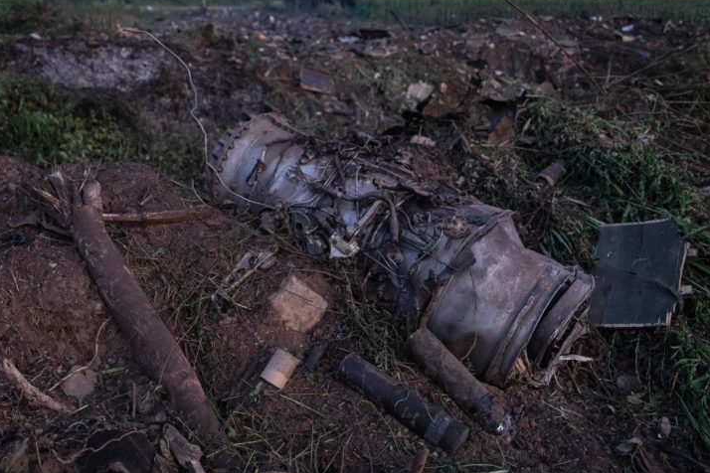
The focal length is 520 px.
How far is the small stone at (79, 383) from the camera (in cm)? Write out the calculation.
Endpoints: (61, 383), (97, 383)
Actual size ≈ 18.0 cm
Apparent size = 97 − 61 = 36 px
Depth = focal length × actual size / apparent size = 520 × 18.0 / 36 = 260.0 cm
